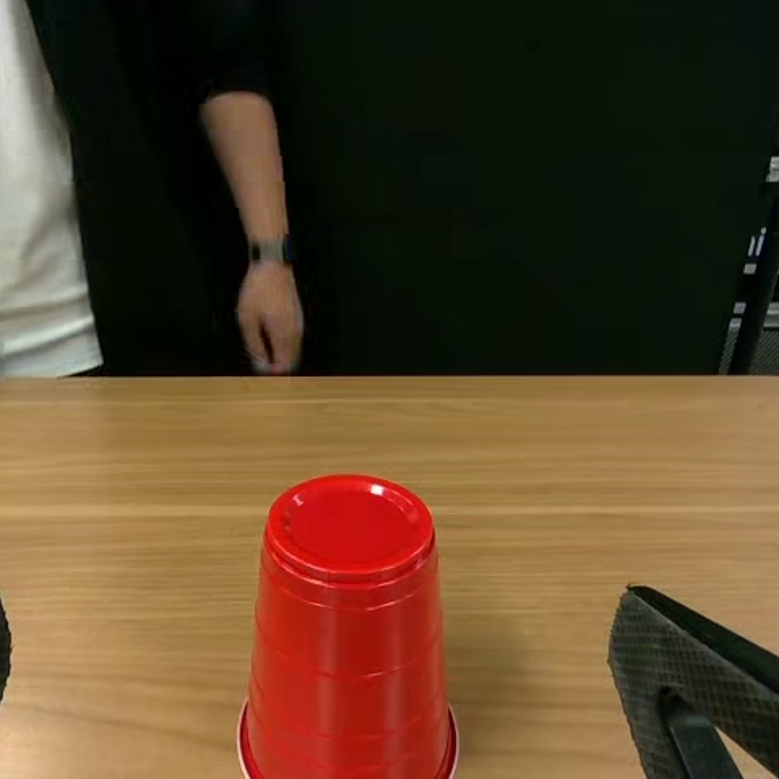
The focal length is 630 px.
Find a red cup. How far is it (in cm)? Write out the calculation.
Pixel: (346, 690)
Endpoints: (255, 627), (440, 627)
Span in the image = 440 - 255 = 185 px
True span ≈ 6.8 cm
Depth = focal length · true span / span in the image = 630 · 6.8 / 185 = 23.2 cm
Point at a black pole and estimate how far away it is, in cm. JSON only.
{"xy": [773, 263], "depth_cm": 94.6}
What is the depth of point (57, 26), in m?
0.564
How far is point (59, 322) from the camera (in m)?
0.677
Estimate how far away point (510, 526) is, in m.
0.411
